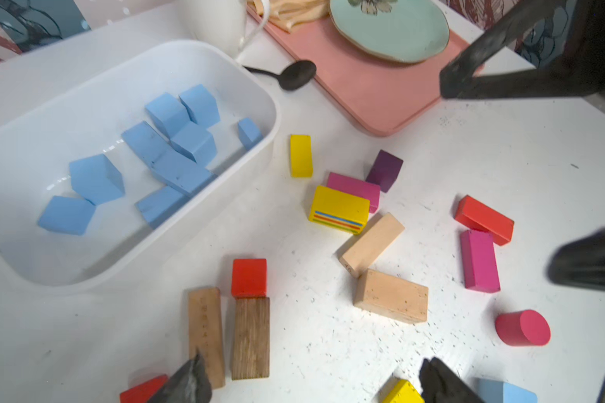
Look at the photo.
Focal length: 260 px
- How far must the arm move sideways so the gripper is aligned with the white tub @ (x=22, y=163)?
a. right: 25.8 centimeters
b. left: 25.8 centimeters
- b
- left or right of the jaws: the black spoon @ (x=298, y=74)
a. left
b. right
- a
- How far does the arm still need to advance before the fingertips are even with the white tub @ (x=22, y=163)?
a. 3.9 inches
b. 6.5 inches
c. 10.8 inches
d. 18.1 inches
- b
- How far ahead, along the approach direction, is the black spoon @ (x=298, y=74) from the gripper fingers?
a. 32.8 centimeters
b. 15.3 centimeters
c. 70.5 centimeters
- a
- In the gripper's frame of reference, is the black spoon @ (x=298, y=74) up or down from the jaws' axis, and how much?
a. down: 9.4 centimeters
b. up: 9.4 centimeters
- b
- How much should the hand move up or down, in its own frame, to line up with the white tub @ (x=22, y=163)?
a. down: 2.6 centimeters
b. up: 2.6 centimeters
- b
